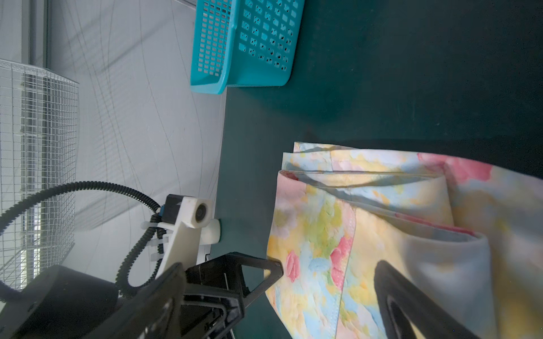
- Does the camera see the spot at column 311, row 78 at a greater distance than the spot at column 429, row 43?
- yes
- Determine whether the teal basket at column 244, row 44 is positioned farther from the camera than the spot at column 101, row 32.
- no
- Can you estimate how far the spot at column 311, row 78 is from the teal basket at column 244, row 44?
- 91 mm
- Is the spot at column 277, row 289 in excess of 100 mm from the lens?
- yes
- At what distance from the camera does the spot at column 362, row 147 appear?
- 178 mm
- How far is the spot at column 139, row 121 located from the spot at column 90, row 91?
- 111 mm
- How far away from the viewer does the spot at column 139, row 121 sit?
- 510 mm
